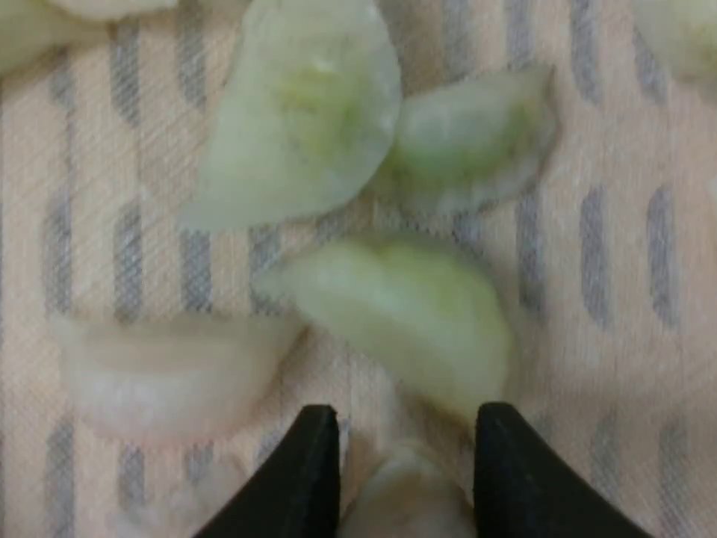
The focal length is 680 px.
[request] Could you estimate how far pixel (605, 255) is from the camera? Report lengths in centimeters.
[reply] Around 13.1 cm
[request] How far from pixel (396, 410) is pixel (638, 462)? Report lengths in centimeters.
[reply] Around 4.8 cm
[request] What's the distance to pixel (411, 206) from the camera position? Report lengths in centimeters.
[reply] Around 13.0 cm
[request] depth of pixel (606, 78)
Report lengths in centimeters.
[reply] Around 13.2 cm
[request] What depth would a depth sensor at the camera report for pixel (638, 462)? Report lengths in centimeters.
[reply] Around 13.1 cm
